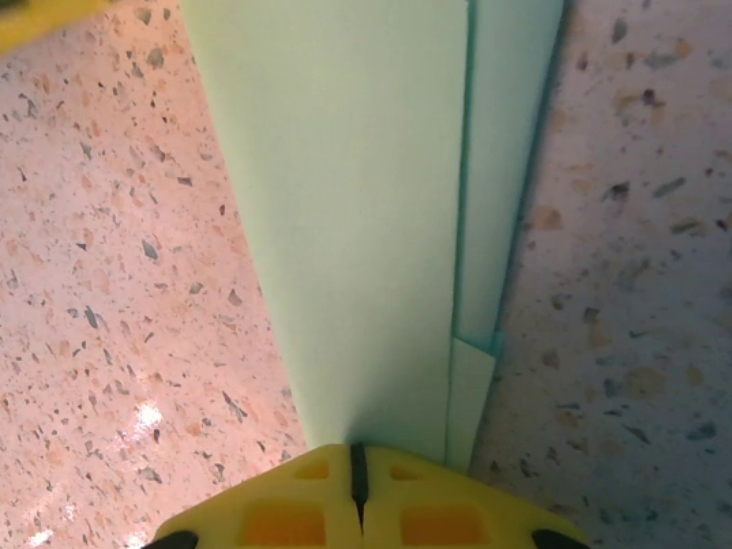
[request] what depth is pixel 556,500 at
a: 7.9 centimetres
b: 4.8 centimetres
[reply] a
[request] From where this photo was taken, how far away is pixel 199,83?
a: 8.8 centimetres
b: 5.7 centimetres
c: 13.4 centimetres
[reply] a
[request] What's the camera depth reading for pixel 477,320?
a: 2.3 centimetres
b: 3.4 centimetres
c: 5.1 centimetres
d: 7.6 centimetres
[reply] d
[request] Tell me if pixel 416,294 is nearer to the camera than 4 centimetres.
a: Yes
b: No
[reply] b
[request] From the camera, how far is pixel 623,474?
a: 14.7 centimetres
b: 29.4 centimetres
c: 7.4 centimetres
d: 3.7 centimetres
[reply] c
